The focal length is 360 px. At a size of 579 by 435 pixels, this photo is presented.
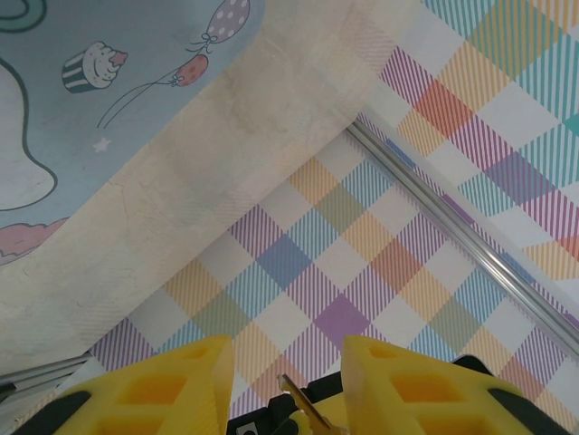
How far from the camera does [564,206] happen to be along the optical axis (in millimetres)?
579

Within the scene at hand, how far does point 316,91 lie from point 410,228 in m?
0.48

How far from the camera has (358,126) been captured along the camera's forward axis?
83.5 cm

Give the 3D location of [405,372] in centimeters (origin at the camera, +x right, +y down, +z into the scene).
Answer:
(2.4, 3.0, 7.0)

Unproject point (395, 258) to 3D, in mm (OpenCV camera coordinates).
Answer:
(251, 90, 799)

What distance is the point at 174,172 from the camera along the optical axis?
34.0cm

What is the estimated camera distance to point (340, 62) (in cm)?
44.4

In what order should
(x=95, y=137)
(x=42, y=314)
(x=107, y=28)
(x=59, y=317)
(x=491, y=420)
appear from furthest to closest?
(x=59, y=317) → (x=42, y=314) → (x=95, y=137) → (x=107, y=28) → (x=491, y=420)

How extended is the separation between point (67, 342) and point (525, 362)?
883mm

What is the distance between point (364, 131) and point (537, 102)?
38.2 cm

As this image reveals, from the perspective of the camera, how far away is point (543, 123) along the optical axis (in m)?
0.51

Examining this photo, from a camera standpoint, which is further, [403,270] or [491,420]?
[403,270]

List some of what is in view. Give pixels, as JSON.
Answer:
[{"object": "key", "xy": [301, 406]}]

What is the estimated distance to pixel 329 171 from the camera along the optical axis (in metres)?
0.84

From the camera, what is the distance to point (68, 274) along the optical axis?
34.0 centimetres

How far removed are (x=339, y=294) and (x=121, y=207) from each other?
549 mm

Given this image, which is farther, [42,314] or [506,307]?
[506,307]

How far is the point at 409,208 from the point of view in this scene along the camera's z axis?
833 mm
